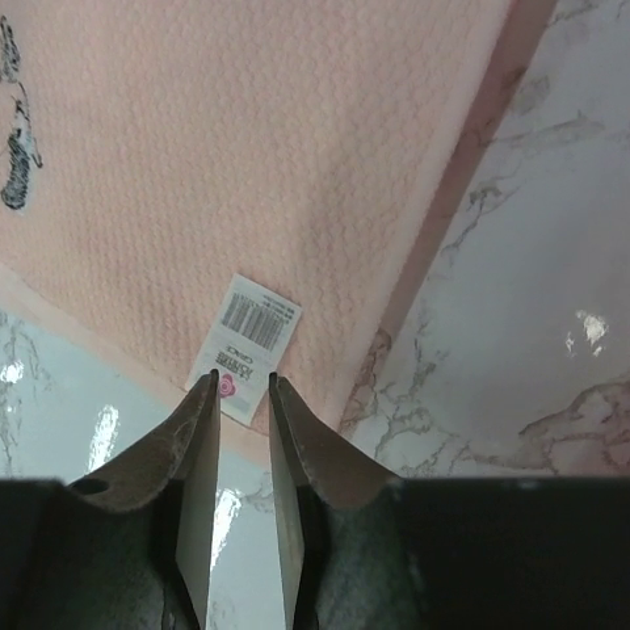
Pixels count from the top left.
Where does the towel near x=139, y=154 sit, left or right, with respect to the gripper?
left
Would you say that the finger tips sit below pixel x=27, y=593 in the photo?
no
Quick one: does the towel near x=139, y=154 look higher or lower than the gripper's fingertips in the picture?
higher
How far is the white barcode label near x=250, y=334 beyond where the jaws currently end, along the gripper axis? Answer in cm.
about 4.3 centimeters
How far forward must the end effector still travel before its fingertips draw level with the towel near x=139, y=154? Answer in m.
about 0.109 meters
